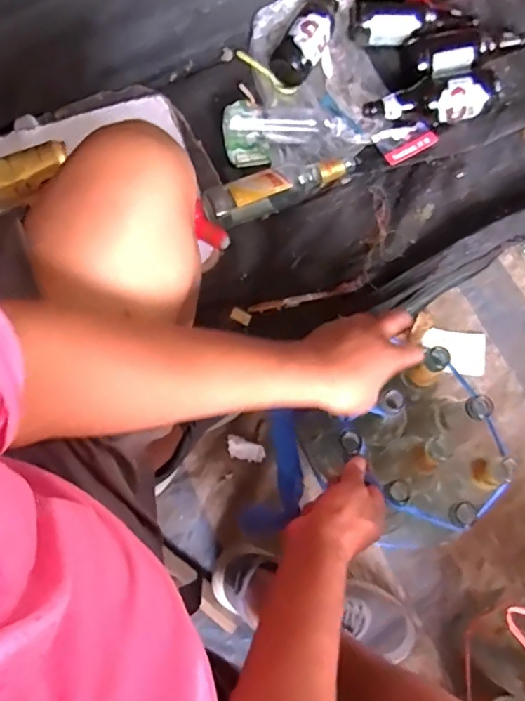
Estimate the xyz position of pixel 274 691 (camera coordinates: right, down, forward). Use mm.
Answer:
(8, 240, 394)

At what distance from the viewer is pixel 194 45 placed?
98.5 centimetres

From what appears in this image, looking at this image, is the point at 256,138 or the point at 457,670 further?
the point at 256,138

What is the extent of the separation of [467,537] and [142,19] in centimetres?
94.1

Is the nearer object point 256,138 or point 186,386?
point 186,386

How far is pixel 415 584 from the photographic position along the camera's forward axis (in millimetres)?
800

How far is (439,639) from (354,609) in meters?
0.157

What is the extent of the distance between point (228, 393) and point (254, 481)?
1.375ft

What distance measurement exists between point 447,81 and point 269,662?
2.974 feet

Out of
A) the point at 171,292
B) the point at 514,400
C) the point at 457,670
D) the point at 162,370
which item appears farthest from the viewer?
the point at 514,400

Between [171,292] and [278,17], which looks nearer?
[171,292]

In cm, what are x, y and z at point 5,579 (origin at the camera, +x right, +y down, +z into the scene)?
(-10.6, 9.5, 23.2)

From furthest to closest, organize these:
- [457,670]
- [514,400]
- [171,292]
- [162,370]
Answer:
[514,400]
[457,670]
[171,292]
[162,370]

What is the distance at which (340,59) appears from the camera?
1.005 m

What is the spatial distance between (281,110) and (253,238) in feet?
0.750

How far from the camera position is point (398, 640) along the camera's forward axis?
750mm

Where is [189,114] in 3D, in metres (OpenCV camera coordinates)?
(-0.131, -0.424, 1.005)

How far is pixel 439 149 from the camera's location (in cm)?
97.7

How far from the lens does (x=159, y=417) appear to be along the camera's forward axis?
434 millimetres

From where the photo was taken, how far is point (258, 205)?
3.000 ft

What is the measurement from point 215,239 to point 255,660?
633 millimetres

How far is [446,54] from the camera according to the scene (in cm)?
95.2

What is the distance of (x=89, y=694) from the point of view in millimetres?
254
